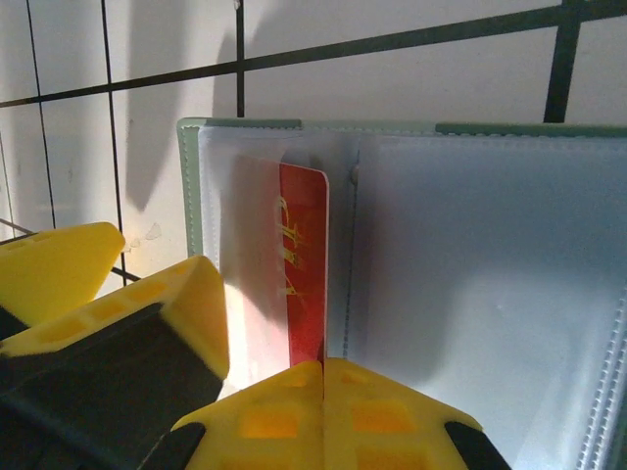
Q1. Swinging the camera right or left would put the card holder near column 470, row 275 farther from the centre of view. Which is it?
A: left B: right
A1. A

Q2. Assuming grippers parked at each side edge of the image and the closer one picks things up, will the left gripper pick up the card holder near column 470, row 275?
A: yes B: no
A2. B

